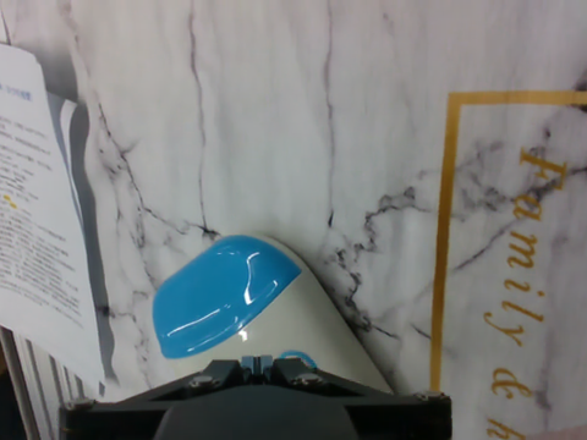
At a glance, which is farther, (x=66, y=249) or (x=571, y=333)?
(x=66, y=249)

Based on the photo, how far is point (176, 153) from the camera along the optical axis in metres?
0.347

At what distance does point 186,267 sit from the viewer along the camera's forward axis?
0.355m

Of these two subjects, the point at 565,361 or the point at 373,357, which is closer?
the point at 565,361

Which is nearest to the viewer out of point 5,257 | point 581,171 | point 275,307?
point 581,171

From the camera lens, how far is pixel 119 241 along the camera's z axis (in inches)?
16.52

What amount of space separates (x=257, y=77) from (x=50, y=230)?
27.0 cm

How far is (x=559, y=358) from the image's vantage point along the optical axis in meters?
0.257

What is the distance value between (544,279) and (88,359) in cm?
41.0

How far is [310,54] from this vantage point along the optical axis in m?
0.268

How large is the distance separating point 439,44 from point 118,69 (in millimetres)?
208

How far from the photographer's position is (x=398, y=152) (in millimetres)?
262

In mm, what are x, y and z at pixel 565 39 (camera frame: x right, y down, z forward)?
(100, -66, 209)

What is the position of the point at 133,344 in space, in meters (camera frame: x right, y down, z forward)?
(-0.135, 0.105, 0.463)

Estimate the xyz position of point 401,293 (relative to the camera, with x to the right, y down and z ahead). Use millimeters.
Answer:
(56, 38, 291)

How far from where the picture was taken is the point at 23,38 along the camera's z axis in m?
0.391

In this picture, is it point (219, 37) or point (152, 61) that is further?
point (152, 61)

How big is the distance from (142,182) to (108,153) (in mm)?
35

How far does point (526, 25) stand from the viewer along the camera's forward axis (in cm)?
21.4

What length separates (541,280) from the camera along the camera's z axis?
9.75 inches

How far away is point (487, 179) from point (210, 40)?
6.33 inches

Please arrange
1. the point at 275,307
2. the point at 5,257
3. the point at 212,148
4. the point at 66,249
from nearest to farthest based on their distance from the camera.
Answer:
the point at 275,307
the point at 212,148
the point at 66,249
the point at 5,257

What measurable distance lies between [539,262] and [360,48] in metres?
0.123
